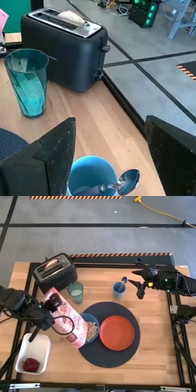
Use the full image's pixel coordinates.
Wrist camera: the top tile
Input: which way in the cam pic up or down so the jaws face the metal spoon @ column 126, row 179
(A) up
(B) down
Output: B
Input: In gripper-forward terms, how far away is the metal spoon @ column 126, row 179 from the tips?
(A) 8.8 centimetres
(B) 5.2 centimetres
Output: A
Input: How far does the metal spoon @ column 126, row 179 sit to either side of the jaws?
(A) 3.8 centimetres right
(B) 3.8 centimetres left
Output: A
